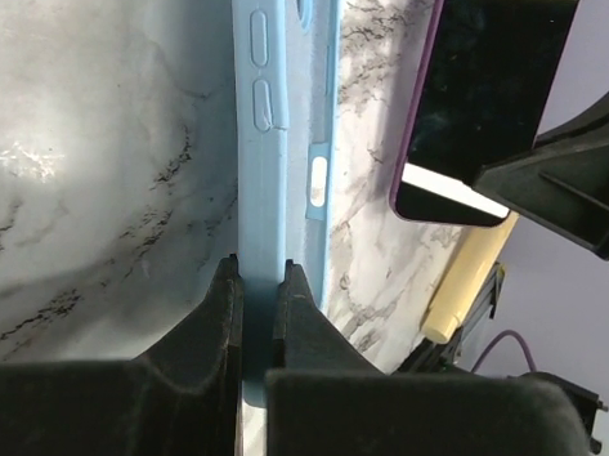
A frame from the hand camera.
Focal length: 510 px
(1) Is it the case that the surface at x=449, y=40 is closer to the camera than the surface at x=65, y=179? Yes or no?
Solution: no
(2) What is the depth value of the surface at x=608, y=231 (centimetres)?
Solution: approximately 27.2cm
(3) I'm trying to tell which is farther from the camera, the surface at x=49, y=41 or the surface at x=397, y=77.
Solution: the surface at x=397, y=77
